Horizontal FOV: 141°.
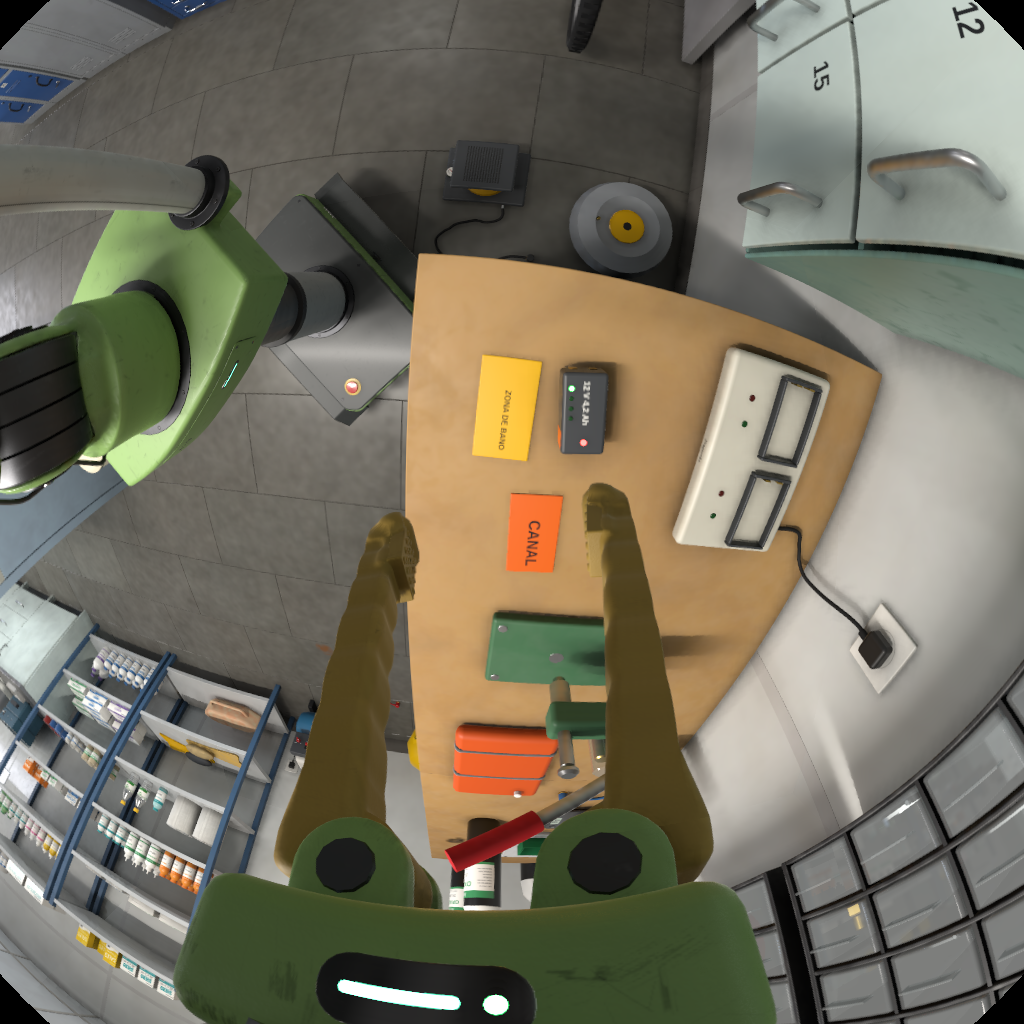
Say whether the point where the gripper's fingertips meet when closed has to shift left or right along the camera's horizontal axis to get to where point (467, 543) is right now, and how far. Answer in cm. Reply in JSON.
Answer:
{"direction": "left", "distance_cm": 4.9}

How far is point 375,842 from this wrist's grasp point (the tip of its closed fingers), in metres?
0.137

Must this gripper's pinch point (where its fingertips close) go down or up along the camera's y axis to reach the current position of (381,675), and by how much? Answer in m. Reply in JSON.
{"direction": "down", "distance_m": 0.033}

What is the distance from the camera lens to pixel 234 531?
153.4 cm

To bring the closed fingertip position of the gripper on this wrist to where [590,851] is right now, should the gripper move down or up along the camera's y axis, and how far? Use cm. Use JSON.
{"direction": "down", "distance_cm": 3.7}

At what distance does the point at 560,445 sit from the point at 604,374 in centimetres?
8.4

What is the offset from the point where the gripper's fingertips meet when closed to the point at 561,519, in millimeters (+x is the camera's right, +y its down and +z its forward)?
(64, 3, 316)

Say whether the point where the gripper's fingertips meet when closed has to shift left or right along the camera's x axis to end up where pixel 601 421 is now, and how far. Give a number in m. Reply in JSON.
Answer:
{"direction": "right", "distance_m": 0.094}

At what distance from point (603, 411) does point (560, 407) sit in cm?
4.3

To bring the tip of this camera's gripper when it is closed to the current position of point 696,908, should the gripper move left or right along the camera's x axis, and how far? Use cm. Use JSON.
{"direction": "right", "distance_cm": 2.2}

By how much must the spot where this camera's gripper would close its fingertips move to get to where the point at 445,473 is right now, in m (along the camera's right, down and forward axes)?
(-0.069, -0.049, 0.285)

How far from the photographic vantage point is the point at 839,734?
38.9 cm

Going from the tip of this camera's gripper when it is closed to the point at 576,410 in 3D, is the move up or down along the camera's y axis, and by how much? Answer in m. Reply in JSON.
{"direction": "up", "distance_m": 0.104}

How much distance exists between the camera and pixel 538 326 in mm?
380

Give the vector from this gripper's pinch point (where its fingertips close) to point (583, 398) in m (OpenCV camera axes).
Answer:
(0.074, -0.115, 0.212)

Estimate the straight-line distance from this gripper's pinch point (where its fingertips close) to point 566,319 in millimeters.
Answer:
288

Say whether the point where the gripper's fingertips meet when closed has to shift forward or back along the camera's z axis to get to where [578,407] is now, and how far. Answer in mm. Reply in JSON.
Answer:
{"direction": "forward", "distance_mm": 217}

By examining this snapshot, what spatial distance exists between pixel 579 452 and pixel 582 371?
8.2 cm

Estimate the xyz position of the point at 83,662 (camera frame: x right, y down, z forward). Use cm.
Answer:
(-326.4, 114.7, 179.5)

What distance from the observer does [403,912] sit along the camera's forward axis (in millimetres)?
26
